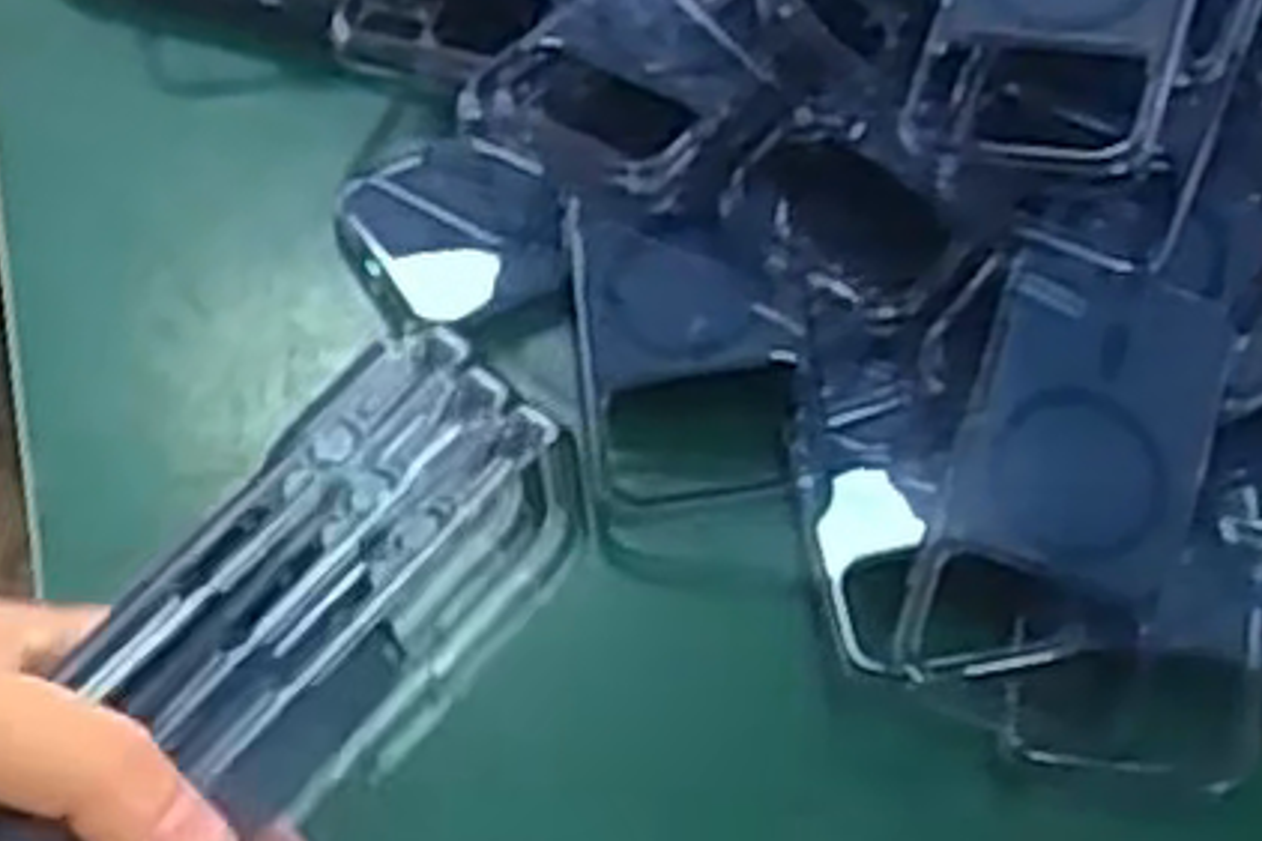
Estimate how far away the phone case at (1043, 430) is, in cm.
60.7
